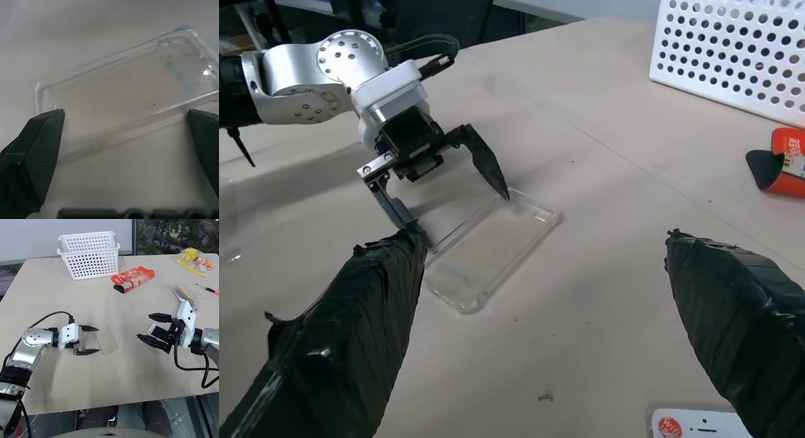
Input: Checking: how far is the case @ column 489, row 246 from my camera right now? Answer in a sentence.
Output: The z-distance from the camera to the case @ column 489, row 246 is 28.0 cm.
Input: camera to the spot at column 506, row 193 distance pls
Answer in a sentence.
Output: The depth of the spot at column 506, row 193 is 30.7 cm.
Input: Give me the range from the camera to the spot at column 413, row 148. Answer in a sentence.
Output: The spot at column 413, row 148 is at a depth of 26.4 cm.
Input: Does the spot at column 768, row 252 appear closer to the camera than the spot at column 503, row 133 in this picture?
Output: yes
Input: Estimate how far from the lens the spot at column 320, row 54 is. Answer in a sentence.
Output: The spot at column 320, row 54 has a depth from the camera of 27.2 cm.
Input: what depth is the spot at column 748, row 346 at
Answer in a sentence.
Output: Relative to the camera, the spot at column 748, row 346 sits at a depth of 6.6 cm.
Input: Is the spot at column 495, row 355 out past 15 cm from the camera?
Output: yes
